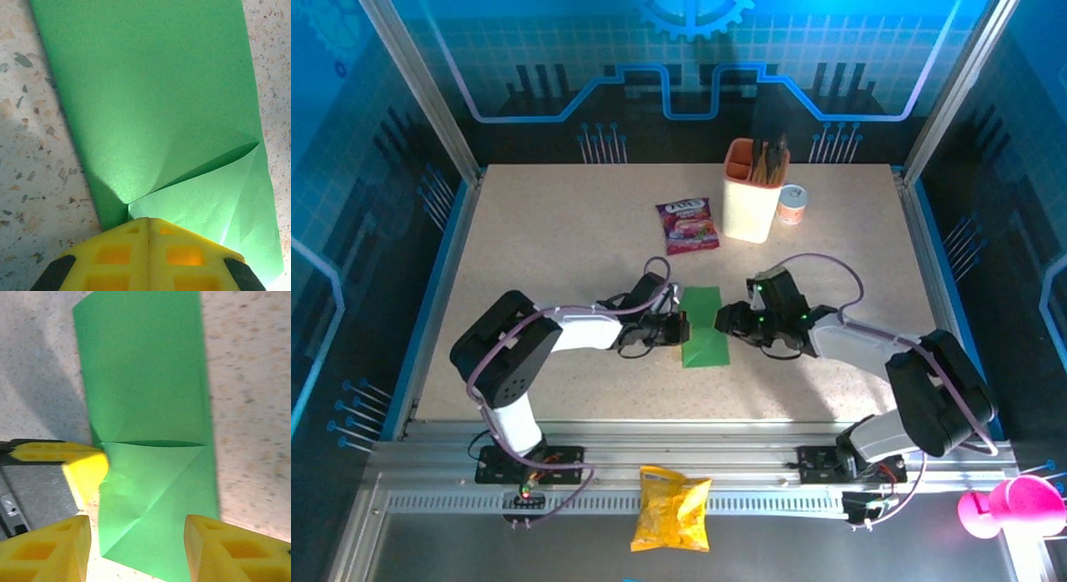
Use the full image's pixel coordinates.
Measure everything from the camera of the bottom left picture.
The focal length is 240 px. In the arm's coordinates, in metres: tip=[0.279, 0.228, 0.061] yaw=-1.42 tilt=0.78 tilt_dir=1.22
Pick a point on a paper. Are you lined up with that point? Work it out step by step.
Paper: pixel (144, 382)
Where the gripper would land if lowered straight down: (199, 491)
Offset right in the picture ≈ -0.037 m
Offset up in the picture ≈ 0.063 m
Picture right, in the arm's axes = (cos(yaw), sin(yaw)) = (cos(-1.42), sin(-1.42)) = (0.150, -0.989)
Picture up, in the arm's axes = (-sin(yaw), cos(yaw)) = (0.989, 0.150)
Move = offset right × picture right + offset up × picture up = -0.037 × (0.150, -0.989) + 0.063 × (0.989, 0.150) = (0.057, 0.046) m
Goal = tip + move = (0.279, 0.228) + (0.057, 0.046) = (0.336, 0.274) m
Distance to move = √(0.057² + 0.046²) = 0.073 m
Lined up (within 0.02 m)? 0.073 ≥ 0.02, so no
